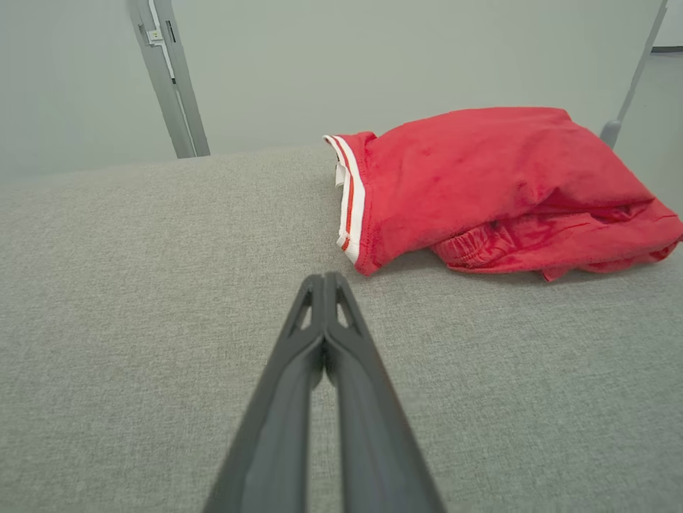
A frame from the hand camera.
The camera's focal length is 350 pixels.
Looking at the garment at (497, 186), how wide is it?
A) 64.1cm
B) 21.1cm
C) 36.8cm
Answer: B
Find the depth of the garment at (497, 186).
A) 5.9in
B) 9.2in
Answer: B
